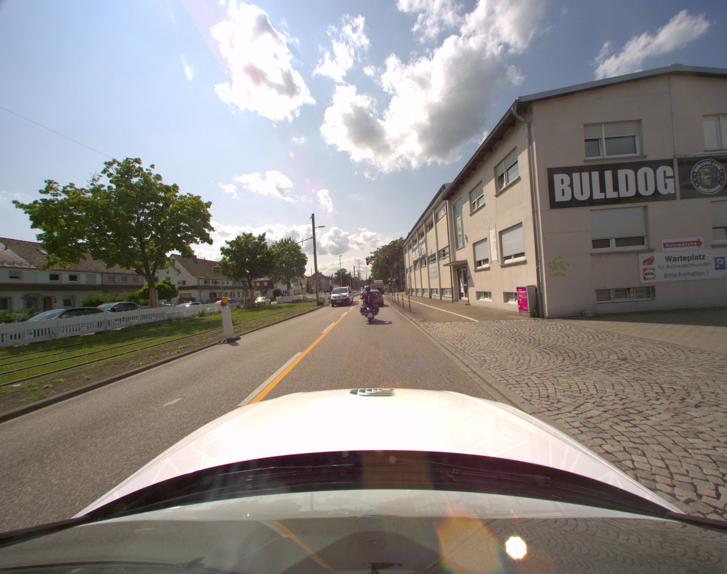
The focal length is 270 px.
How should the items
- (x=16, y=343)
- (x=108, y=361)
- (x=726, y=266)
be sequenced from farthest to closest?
(x=16, y=343)
(x=726, y=266)
(x=108, y=361)

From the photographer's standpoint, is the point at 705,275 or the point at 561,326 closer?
the point at 561,326

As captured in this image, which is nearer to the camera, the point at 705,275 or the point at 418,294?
the point at 705,275

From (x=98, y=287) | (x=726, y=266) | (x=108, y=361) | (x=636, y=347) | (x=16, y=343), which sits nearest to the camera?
(x=636, y=347)

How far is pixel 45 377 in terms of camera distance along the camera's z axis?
6.21m

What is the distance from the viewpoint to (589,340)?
5.97 m

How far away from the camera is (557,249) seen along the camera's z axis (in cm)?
936

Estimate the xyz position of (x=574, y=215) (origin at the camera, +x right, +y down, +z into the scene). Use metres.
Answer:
(7.09, -2.38, 9.36)

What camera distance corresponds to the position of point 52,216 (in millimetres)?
14325

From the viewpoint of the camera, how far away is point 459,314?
12360mm

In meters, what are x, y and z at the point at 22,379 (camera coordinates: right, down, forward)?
(-8.02, 2.16, 6.30)

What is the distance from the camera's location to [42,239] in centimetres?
1498

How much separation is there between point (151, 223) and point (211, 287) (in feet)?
126

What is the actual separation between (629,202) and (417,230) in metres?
23.4

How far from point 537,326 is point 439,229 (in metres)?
15.7

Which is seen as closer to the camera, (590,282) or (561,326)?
(561,326)

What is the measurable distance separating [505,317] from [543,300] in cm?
135

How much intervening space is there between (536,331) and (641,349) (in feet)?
7.78

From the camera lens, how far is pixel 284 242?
169 ft

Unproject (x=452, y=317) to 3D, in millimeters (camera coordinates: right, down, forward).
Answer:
(3567, 1326, 11532)

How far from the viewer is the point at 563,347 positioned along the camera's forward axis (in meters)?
5.59

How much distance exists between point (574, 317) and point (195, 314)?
25633 millimetres

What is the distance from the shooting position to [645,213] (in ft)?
30.7
